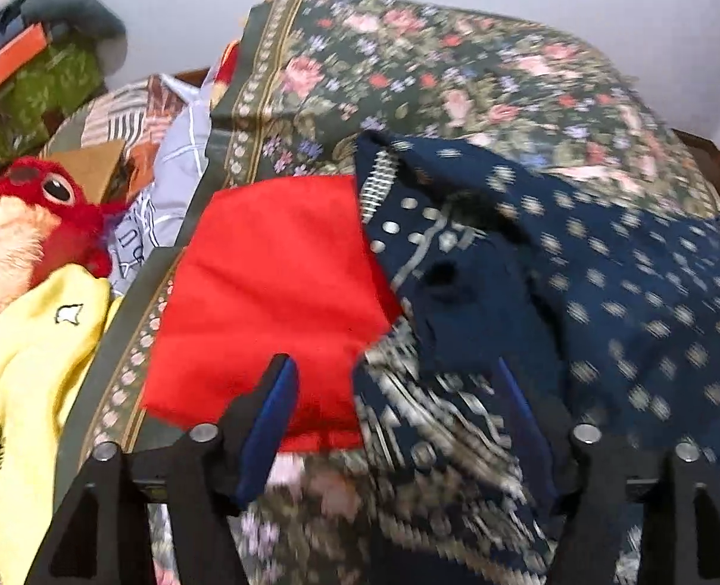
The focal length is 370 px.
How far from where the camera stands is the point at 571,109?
0.363 m

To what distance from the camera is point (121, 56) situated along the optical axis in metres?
1.013

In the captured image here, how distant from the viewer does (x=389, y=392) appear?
178mm

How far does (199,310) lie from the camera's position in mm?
207

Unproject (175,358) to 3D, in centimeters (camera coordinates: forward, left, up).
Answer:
(18.5, 10.4, -3.8)

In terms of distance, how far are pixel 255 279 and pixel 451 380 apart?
0.139 metres

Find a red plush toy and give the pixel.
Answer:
(9, 242)

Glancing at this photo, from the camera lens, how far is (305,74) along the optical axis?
13.80 inches

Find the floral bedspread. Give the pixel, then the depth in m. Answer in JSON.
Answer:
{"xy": [455, 81], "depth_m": 0.397}

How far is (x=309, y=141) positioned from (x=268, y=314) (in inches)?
9.30

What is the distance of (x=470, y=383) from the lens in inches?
6.95

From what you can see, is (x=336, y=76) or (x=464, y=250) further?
(x=336, y=76)

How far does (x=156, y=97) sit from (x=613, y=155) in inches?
33.71

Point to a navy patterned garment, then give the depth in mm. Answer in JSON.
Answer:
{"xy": [622, 313], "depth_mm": 174}

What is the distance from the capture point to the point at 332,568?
0.186 metres

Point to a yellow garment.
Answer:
(39, 361)

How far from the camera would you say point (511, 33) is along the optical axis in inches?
18.48

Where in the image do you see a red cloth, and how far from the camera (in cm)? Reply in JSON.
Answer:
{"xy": [271, 301], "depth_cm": 21.6}

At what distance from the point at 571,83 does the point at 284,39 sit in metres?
0.391

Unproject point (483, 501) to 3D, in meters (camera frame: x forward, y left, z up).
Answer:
(0.179, -0.068, -0.123)

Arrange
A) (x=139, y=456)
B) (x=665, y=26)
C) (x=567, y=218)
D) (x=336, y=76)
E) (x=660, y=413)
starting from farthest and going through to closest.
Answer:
1. (x=665, y=26)
2. (x=336, y=76)
3. (x=567, y=218)
4. (x=660, y=413)
5. (x=139, y=456)

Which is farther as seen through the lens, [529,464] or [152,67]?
[152,67]
